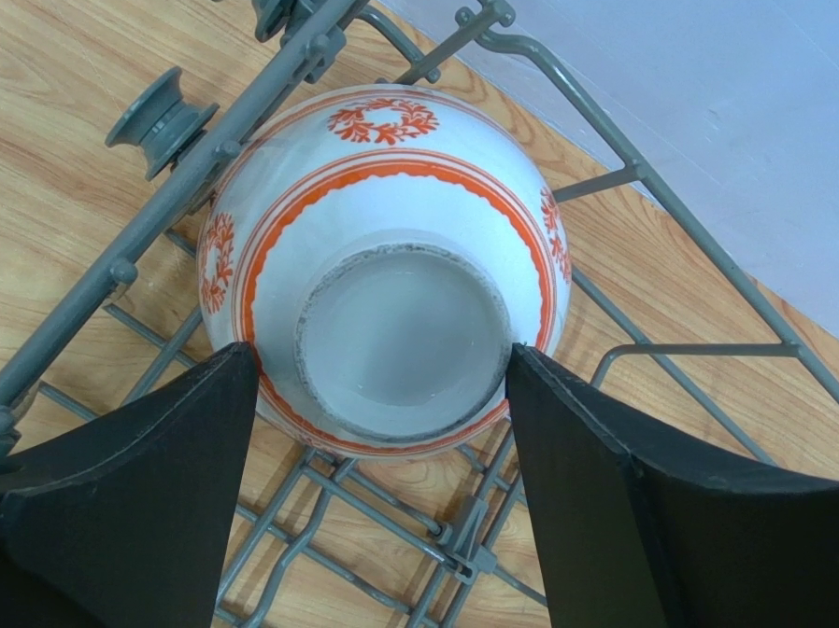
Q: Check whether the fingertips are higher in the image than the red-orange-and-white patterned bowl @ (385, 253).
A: no
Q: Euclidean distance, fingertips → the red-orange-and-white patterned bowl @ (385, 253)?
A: around 34 millimeters
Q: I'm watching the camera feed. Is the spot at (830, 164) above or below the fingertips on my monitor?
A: above
